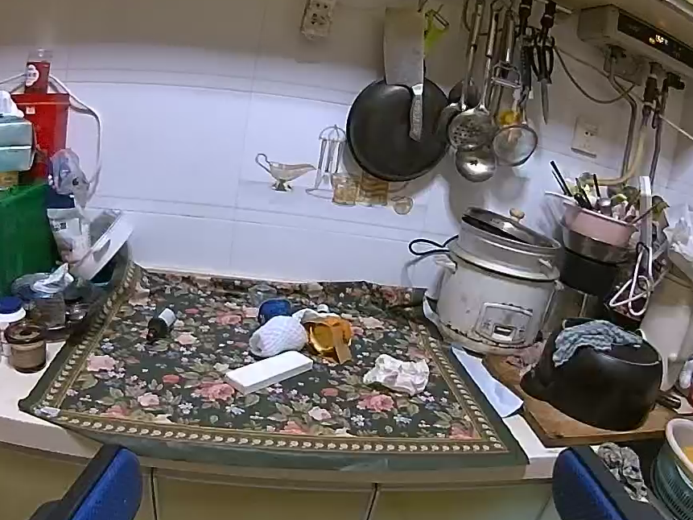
**Can I get the width of the rice cooker?**
approx. 10.1 inches

